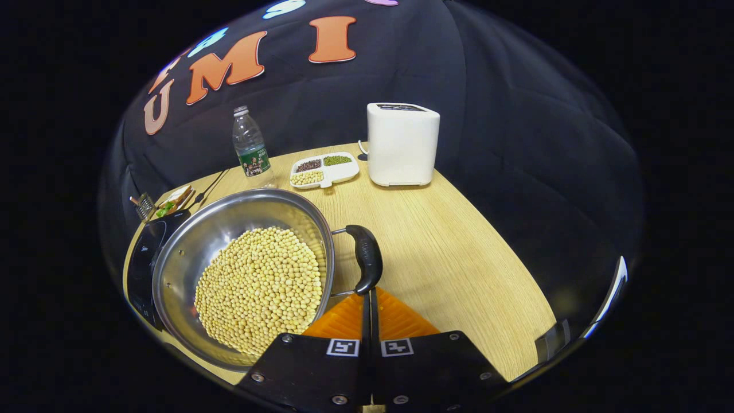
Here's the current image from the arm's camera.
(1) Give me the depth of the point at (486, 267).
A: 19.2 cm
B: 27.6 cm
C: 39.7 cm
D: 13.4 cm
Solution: A
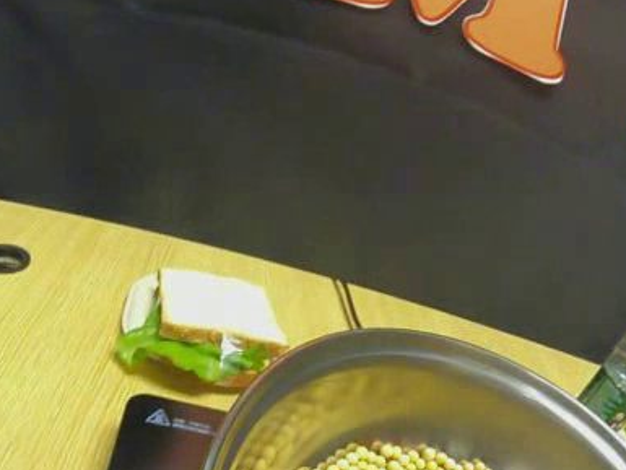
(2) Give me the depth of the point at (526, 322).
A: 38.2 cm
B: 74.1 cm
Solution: B
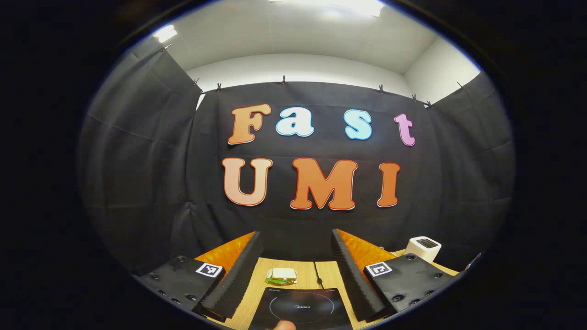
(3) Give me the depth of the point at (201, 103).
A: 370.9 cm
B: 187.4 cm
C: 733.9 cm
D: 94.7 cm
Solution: D
